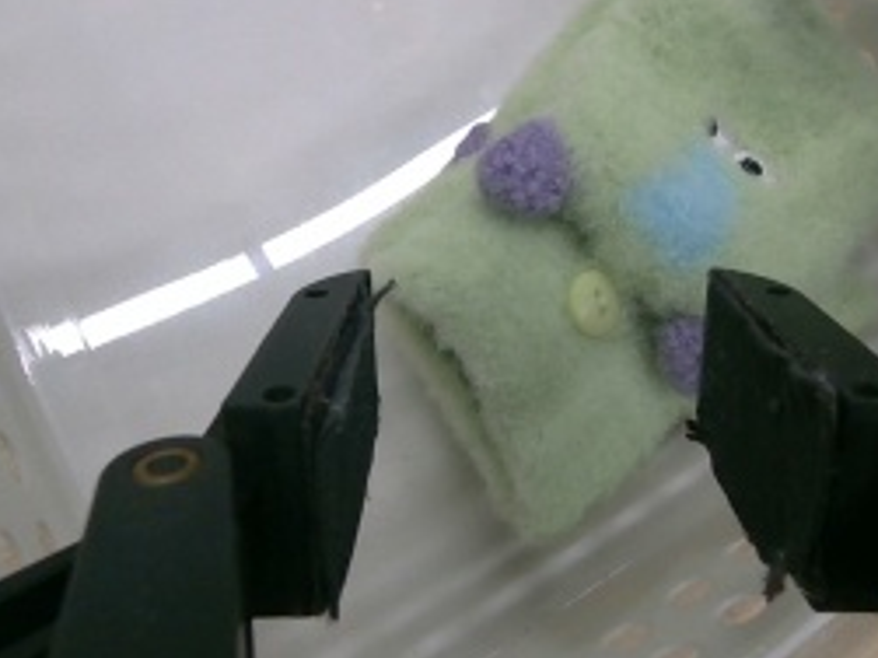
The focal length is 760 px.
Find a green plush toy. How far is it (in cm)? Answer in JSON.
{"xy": [634, 288], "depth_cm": 12.9}
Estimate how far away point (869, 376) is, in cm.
6.7
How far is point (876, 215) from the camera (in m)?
0.144
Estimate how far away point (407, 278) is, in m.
0.120
